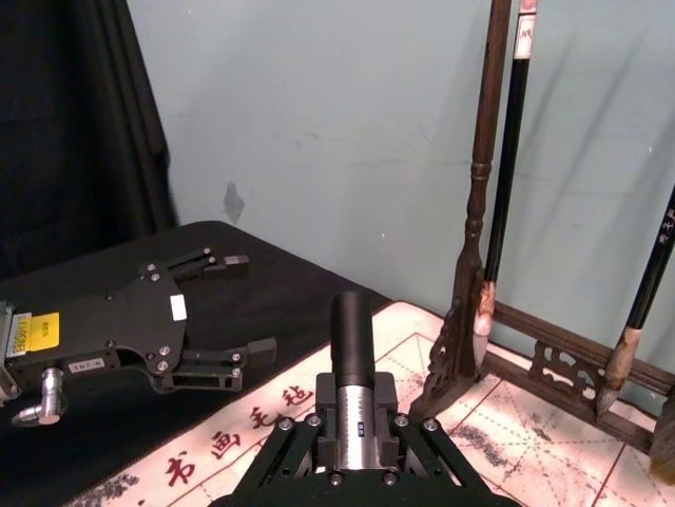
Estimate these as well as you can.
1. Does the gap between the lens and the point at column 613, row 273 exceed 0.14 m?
Yes
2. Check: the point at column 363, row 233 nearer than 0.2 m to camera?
No
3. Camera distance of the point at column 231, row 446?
Around 0.317 m
